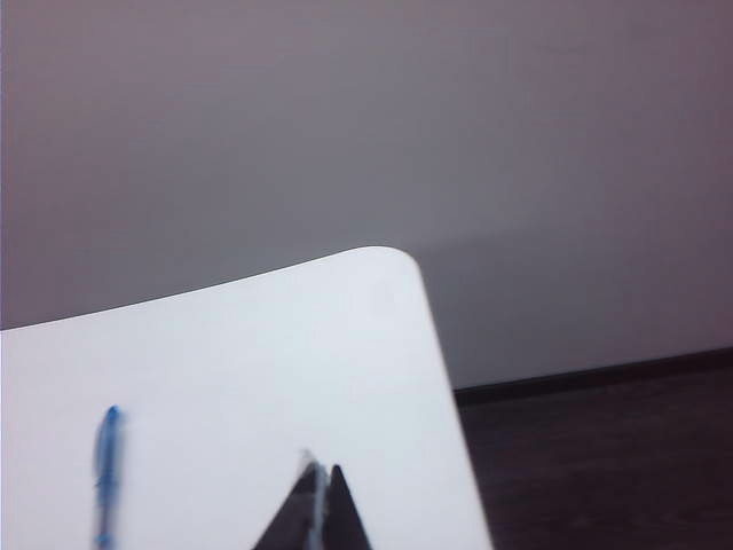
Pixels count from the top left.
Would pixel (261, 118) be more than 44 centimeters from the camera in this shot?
yep
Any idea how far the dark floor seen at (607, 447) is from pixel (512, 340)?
34.9 centimeters or so.
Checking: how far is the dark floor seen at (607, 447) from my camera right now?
113.8 centimeters, roughly.
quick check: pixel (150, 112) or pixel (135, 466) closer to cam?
Pixel (135, 466), it seems.
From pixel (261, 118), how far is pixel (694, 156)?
It's about 66.7 centimeters.
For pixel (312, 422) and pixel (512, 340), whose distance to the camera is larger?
Pixel (512, 340) is deeper.
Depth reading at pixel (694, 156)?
About 82.1 centimeters from the camera.
